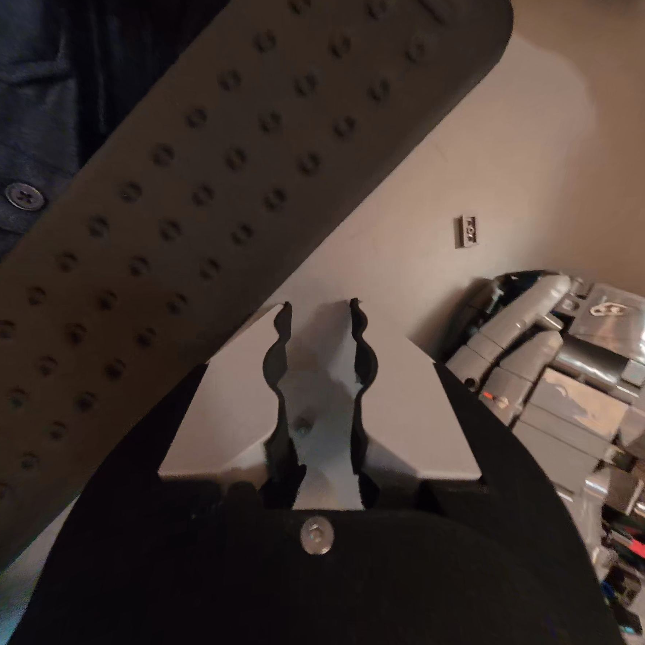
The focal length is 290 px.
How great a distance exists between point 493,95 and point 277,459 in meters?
0.195

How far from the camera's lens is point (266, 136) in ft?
0.433

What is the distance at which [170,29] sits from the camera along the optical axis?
8.26 inches

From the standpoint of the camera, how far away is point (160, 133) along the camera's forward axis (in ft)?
0.427

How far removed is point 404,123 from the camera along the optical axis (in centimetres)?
13.5

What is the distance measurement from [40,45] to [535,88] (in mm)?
253

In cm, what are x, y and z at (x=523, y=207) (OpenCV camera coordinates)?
(10.6, -6.0, 15.8)

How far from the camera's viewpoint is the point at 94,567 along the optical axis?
1.84 inches

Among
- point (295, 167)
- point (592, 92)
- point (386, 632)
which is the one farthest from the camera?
point (592, 92)

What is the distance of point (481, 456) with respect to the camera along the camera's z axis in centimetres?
6.6

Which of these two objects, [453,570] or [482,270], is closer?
[453,570]

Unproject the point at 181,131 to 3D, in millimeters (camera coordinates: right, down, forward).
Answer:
(-62, -83, 130)

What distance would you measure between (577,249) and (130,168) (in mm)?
226

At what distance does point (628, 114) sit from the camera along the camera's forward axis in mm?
156

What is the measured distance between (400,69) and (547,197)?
9.9 cm

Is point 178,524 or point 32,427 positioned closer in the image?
point 178,524

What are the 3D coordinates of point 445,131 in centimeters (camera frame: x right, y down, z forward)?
(6.3, -9.7, 15.4)

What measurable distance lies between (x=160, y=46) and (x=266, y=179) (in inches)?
6.85

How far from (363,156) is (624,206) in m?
0.145

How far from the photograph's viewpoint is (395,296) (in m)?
0.160

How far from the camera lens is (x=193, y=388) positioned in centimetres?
8.2

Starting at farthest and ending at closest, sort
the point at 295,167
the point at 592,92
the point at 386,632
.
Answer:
the point at 592,92
the point at 295,167
the point at 386,632
